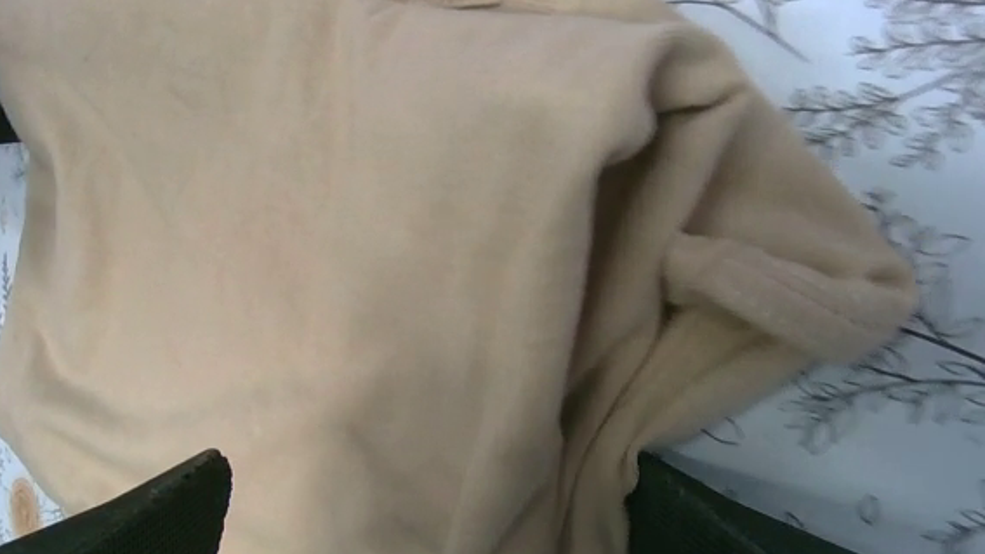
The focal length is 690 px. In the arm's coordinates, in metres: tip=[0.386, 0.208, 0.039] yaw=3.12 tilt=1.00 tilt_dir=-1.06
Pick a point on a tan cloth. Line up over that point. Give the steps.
Tan cloth: at (416, 256)
Spot straight below the gripper: (439, 460)
Gap right in the picture ≈ -0.002 m
Gap up in the picture ≈ 0.045 m
Picture right, in the arm's axes = (cos(yaw), sin(yaw)) = (cos(3.12), sin(3.12)) = (-1.000, 0.022)
Picture up, in the arm's axes = (-sin(yaw), cos(yaw)) = (-0.022, -1.000)
Move = gap right × picture right + gap up × picture up = -0.002 × (-1.000, 0.022) + 0.045 × (-0.022, -1.000) = (0.001, -0.045) m
Target = tip + move = (0.386, 0.208) + (0.001, -0.045) = (0.387, 0.163) m
Length of the move = √(0.001² + (-0.045)²) = 0.045 m
Lined up before the move (within 0.02 m)? 0.045 ≥ 0.02, so no
